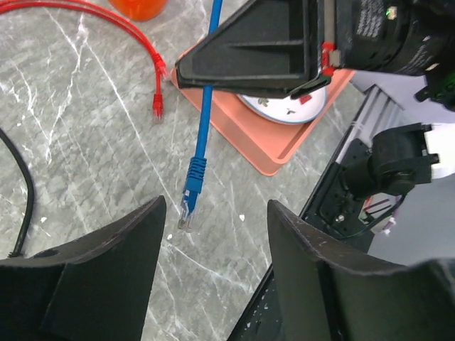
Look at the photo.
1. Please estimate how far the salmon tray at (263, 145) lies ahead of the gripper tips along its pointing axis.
21.0 cm.
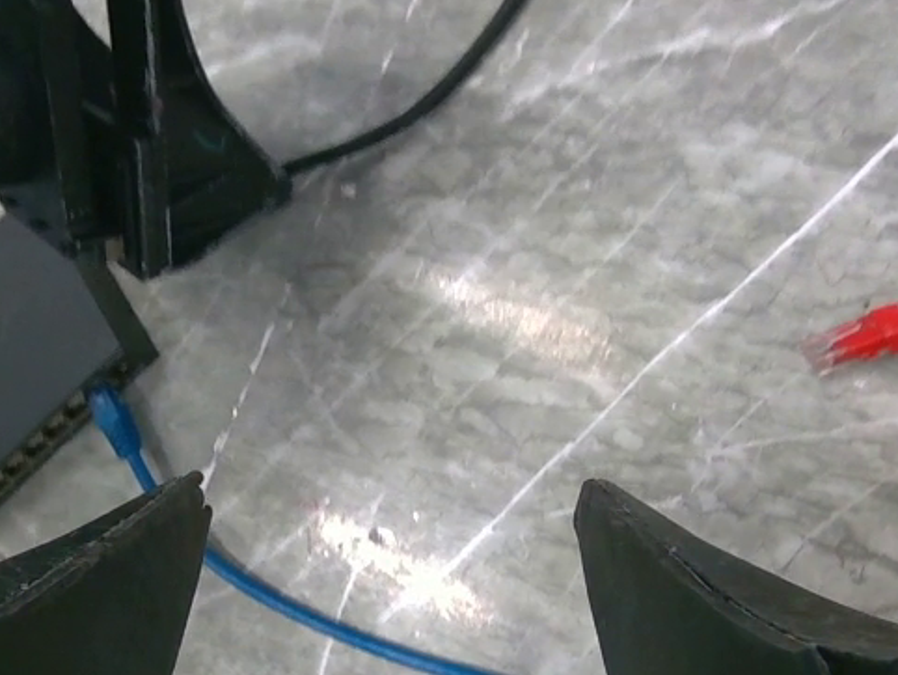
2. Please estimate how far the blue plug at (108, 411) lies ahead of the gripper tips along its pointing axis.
11.9 cm.
